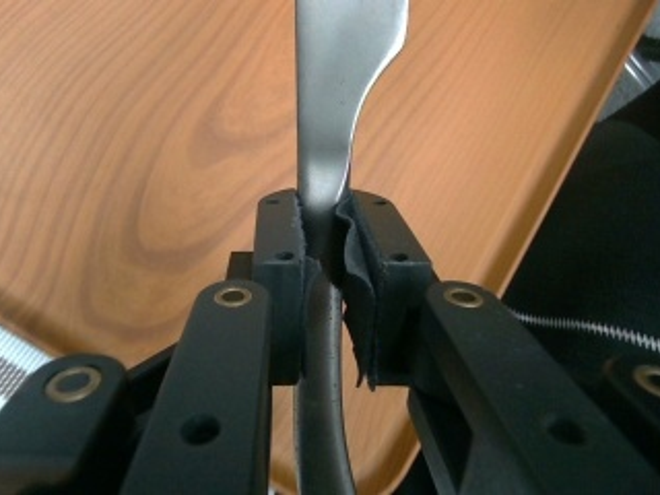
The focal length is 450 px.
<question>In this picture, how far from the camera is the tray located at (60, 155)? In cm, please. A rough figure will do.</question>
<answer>16</answer>
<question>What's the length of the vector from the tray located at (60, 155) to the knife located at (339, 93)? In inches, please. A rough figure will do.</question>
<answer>5</answer>
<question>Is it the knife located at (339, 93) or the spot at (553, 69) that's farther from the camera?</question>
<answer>spot at (553, 69)</answer>
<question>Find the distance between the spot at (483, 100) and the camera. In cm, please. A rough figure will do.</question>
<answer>24</answer>
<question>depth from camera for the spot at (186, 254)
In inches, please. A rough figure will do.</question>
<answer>7</answer>
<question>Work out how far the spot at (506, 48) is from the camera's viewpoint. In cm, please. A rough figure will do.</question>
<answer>25</answer>
